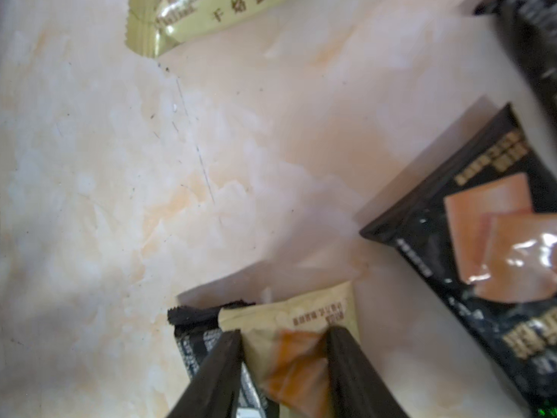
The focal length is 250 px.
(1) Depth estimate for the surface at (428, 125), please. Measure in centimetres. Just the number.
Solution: 8.5
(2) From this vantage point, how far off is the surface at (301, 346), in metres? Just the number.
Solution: 0.091
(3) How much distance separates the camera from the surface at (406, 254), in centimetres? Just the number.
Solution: 7.8
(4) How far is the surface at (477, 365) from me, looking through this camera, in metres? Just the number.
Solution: 0.089
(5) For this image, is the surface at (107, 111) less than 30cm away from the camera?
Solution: yes
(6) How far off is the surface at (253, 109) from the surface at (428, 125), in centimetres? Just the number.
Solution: 6.7
